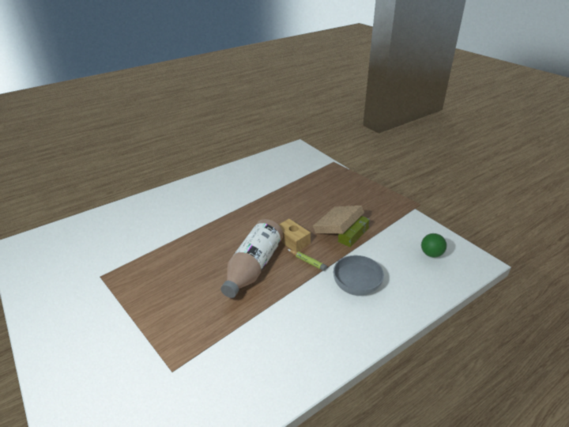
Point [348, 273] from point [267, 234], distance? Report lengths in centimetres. 17.6
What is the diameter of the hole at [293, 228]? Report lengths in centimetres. 2.1
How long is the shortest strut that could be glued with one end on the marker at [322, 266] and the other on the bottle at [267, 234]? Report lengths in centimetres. 2.2
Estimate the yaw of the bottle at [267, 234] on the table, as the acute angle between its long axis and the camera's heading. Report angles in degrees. 23
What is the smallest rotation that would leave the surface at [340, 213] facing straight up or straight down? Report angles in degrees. 25
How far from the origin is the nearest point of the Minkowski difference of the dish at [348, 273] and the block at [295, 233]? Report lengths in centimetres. 9.1
